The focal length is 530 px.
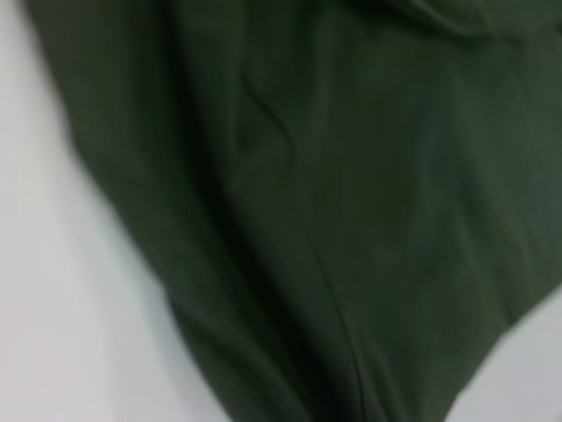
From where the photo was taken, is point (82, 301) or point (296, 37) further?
point (296, 37)

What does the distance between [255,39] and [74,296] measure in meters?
0.118

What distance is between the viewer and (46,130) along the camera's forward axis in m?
0.173

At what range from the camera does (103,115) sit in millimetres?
183

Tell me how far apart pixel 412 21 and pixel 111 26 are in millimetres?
149

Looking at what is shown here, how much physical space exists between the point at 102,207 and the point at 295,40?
107 millimetres

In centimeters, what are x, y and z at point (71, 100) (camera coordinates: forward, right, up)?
(17.7, -6.7, 3.7)

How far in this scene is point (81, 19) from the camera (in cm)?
18.0

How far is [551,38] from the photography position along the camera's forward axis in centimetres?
31.7

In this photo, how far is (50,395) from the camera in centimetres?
16.8

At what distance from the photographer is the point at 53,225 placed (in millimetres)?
172

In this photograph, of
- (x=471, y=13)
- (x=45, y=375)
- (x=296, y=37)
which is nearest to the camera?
(x=45, y=375)

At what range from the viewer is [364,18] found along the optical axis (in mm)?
252

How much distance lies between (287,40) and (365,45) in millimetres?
49

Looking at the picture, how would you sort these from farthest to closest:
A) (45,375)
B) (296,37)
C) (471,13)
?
(471,13)
(296,37)
(45,375)

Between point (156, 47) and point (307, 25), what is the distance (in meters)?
0.070

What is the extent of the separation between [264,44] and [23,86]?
0.093 m

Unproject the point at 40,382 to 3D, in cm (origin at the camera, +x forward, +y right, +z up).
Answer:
(16.6, -7.2, -5.2)

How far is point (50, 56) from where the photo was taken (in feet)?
0.573

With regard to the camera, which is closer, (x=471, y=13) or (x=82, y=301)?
(x=82, y=301)

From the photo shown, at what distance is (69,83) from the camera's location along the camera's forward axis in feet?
0.582

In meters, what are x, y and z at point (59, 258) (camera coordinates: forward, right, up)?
(0.172, -0.069, -0.014)
